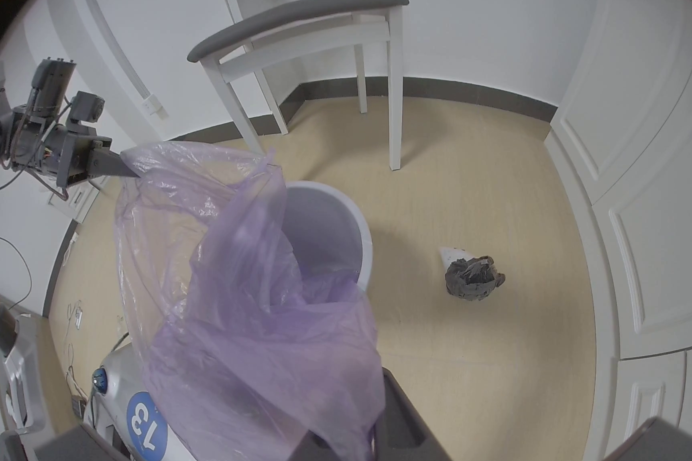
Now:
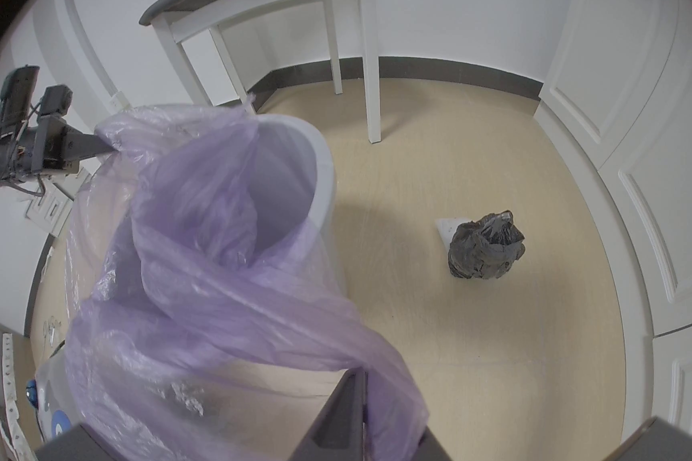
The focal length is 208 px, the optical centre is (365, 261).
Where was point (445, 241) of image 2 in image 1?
[445, 266]
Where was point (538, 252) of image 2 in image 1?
[523, 277]
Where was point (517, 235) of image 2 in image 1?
[493, 274]
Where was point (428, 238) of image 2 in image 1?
[433, 261]
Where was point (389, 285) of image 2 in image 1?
[399, 296]
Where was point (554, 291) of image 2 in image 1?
[533, 310]
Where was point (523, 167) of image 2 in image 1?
[524, 197]
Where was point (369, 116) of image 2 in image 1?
[391, 145]
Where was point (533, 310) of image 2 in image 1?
[511, 325]
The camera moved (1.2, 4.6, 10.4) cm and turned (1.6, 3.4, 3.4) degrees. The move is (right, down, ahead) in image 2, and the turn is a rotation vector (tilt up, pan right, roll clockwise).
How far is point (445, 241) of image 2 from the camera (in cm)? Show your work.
Same point in image 1: (445, 266)
Lens distortion: small
Without the rotation = (445, 266) rotated by (-1.6, -3.4, -3.4) degrees = (432, 267)
Parallax in y = 267 - 241 = 26 px
Pixels from centre = 267 - 261 = 6 px
Depth = (focal length * move down - pixels from centre * move ahead) / parallax = (208 * 4.6 - 6 * 10.4) / 26 = (956.8 - 62.4) / 26 = 894.4 / 26 = 34.4 cm
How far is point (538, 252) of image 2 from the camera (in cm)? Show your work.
Same point in image 1: (523, 277)
Lens distortion: too large to triangulate
Depth ≈ 33.8 cm
